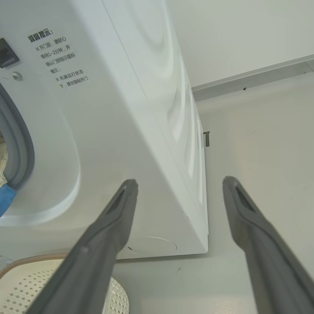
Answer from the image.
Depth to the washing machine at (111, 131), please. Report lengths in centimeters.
22.9 cm
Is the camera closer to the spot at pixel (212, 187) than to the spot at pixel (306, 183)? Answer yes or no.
no
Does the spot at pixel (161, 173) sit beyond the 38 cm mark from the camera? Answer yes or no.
no
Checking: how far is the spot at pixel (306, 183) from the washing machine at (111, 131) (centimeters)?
47.2 cm
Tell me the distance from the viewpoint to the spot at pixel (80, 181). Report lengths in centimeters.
29.5 cm
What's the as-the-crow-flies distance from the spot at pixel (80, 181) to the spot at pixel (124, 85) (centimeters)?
15.0 cm
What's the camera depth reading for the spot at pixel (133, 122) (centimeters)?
21.8 cm
